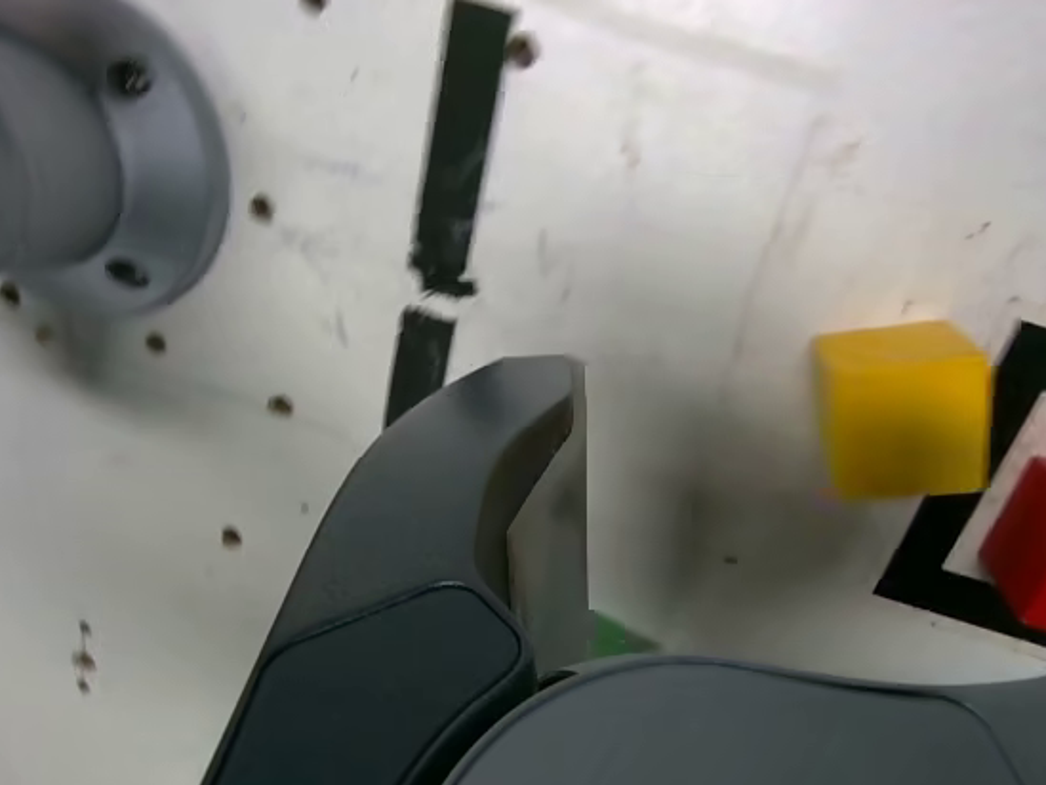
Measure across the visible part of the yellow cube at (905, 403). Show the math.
Actual size ≈ 5.0 cm
Edge pixels: (899, 326), (913, 493)
Size in the image = √((913 - 899)² + (493 - 326)²) = 168 px
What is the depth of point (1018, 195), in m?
0.21
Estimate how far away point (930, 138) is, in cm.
20.7
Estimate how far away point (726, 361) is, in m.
0.24
